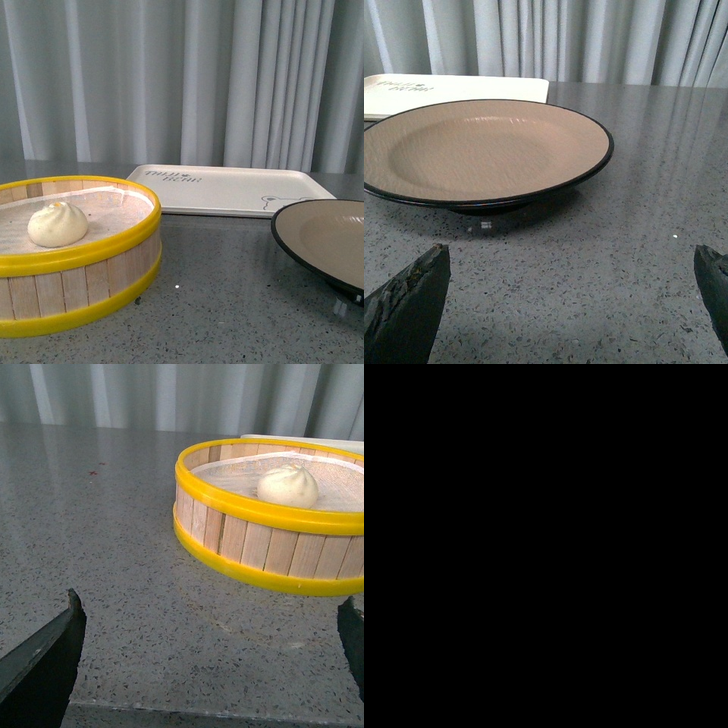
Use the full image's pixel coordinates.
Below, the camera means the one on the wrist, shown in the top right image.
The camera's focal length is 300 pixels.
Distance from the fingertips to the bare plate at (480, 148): 22.7 cm.
